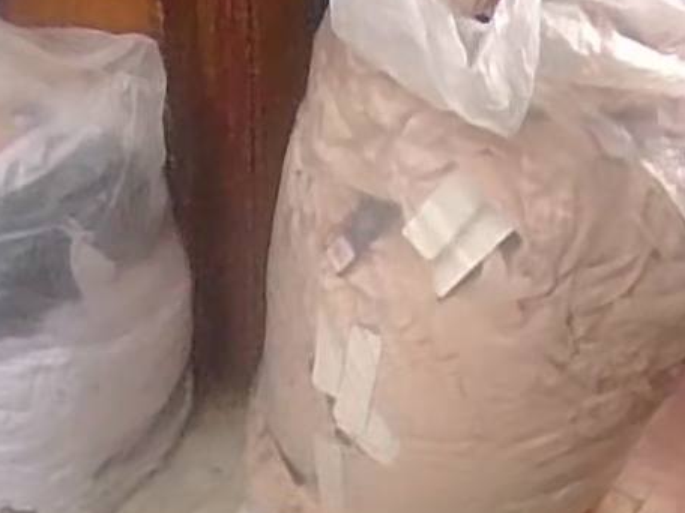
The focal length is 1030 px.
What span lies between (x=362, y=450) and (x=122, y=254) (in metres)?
0.354

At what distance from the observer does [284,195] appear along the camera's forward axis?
4.021ft

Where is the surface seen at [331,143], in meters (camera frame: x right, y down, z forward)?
(-0.013, -0.130, 1.174)

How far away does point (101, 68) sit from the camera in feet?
3.826

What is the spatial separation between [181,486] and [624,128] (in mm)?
792

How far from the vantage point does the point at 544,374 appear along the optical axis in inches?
40.80

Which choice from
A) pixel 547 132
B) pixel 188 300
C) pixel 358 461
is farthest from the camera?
pixel 188 300

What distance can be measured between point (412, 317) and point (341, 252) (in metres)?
0.124

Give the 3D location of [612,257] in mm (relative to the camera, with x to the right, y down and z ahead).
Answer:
(250, -1, 979)

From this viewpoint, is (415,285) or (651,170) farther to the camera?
(415,285)

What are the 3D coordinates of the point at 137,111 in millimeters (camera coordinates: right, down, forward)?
(-236, -167, 1166)

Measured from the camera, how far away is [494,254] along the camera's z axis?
101.6 cm

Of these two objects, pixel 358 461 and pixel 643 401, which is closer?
pixel 643 401

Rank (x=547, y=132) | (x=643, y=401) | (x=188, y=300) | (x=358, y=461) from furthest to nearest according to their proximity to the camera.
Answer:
(x=188, y=300)
(x=358, y=461)
(x=643, y=401)
(x=547, y=132)

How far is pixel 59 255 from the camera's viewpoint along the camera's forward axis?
1.124 metres

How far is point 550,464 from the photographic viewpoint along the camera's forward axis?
1084 millimetres

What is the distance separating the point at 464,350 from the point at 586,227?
179mm

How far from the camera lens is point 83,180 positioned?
112.3 centimetres

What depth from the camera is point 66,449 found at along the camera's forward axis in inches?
49.91

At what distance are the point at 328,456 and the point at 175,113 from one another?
1.532 feet

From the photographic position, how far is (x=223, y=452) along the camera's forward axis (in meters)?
1.447

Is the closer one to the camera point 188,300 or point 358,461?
point 358,461

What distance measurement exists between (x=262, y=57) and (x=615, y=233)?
52.6cm
